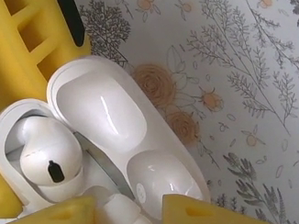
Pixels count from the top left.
the open lid at (112, 112) further than 6.3 cm from cam
Return a boolean.
Answer:
True
From point (37, 86), how far is the seated earbud at (46, 158)?
Answer:
2.2 cm
Find the depth of the seated earbud at (46, 158).
Answer:
8.2 cm
Depth-wise, which is further back, point (184, 19) or point (37, 86)?
Answer:
Point (184, 19)
the depth at point (192, 57)?
Answer:
31.9 cm
Which is at a greater distance from the camera, point (173, 203) or point (155, 38)?
Answer:
Point (155, 38)
the depth at point (93, 6)?
Answer:
29.8 cm
